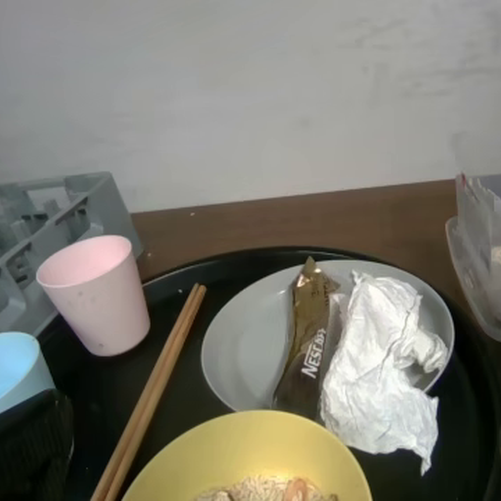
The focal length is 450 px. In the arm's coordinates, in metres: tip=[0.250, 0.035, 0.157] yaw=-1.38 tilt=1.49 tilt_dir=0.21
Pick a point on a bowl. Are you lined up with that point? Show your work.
Bowl: at (247, 459)
Spot straight below the gripper: below the picture
Error right in the picture ≈ -0.050 m
Error up in the picture ≈ 0.103 m
Picture right, in the arm's axes = (cos(yaw), sin(yaw)) = (cos(-1.38), sin(-1.38)) = (0.190, -0.982)
Picture up, in the arm's axes = (-sin(yaw), cos(yaw)) = (0.982, 0.190)
Move = error right × picture right + error up × picture up = -0.050 × (0.190, -0.982) + 0.103 × (0.982, 0.190) = (0.092, 0.069) m
Goal = tip + move = (0.250, 0.035) + (0.092, 0.069) = (0.342, 0.104) m
Length of the move = √(0.092² + 0.069²) = 0.115 m
Lined up (within 0.02 m)? 0.115 ≥ 0.02, so no
